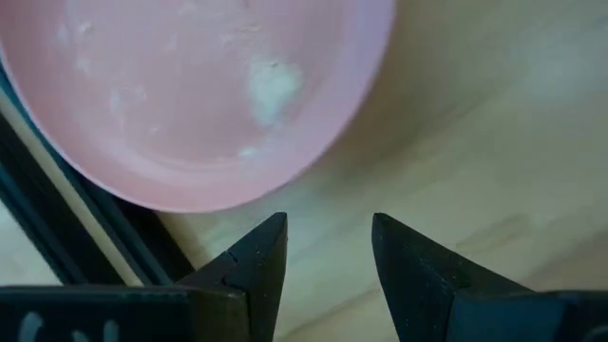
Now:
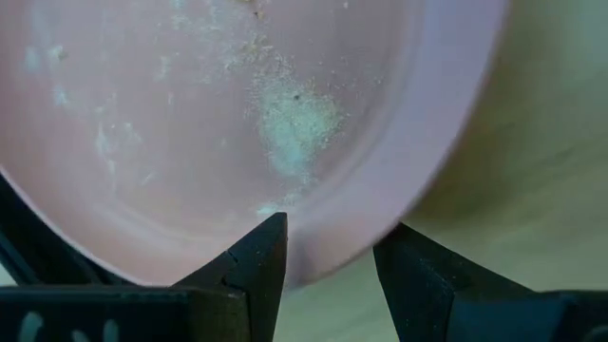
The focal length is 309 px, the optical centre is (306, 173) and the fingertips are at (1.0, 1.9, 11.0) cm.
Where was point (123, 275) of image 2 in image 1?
[131, 200]
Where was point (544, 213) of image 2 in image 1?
[439, 151]
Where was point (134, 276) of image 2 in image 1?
[141, 201]
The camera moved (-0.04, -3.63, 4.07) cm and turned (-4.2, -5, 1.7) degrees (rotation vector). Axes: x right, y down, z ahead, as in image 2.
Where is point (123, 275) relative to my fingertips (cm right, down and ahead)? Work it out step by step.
Match in image 1: (131, 200)
Lens distortion: small
Corrected for the turn = (131, 200) rotated by (4.2, 5, -1.7) degrees = (166, 181)
Disparity in y = 181 − 275 = -94 px
Pixels from centre = 181 − 173 = 8 px
Depth = (focal length × move down − pixels from centre × move ahead) ÷ disparity = (309 × (-3.63) − 8 × 4.07) ÷ (-94) = (-1121.67 − 32.56) ÷ (-94) = -1154.23 ÷ (-94) = 12.3 cm
Right of the camera = (x − centre x) × depth ÷ focal length = (123 − 306) × 12.3 ÷ 309 = -7.3 cm
Down from the camera = (y − centre y) × depth ÷ focal length = (275 − 173) × 12.3 ÷ 309 = 4.1 cm
Offset = (right, down, depth) − fingertips = (-7.3, 4.1, 12.3) − (1.0, 1.9, 11.0) = (-8.3, 2.2, 1.3) cm
Between the fingers? no
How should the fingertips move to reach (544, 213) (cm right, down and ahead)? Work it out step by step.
Match in image 1: (439, 151)
Lens distortion: small
Corrected for the turn = (439, 151) rotated by (4.2, 5, -1.7) degrees = (473, 122)
Disparity in y = 122 − 213 = -91 px
Pixels from centre = 122 − 173 = -51 px
Depth = (focal length × move down − pixels from centre × move ahead) ÷ disparity = (309 × (-3.63) − (-51) × 4.07) ÷ (-91) = (-1121.67 − (-207.57)) ÷ (-91) = -914.1 ÷ (-91) = 10.0 cm
Right of the camera = (x − centre x) × depth ÷ focal length = (544 − 306) × 10.0 ÷ 309 = 7.7 cm
Down from the camera = (y − centre y) × depth ÷ focal length = (213 − 173) × 10.0 ÷ 309 = 1.3 cm
Offset = (right, down, depth) − fingertips = (7.7, 1.3, 10.0) − (1.0, 1.9, 11.0) = (6.7, -0.6, -1.0) cm
Between the fingers? no
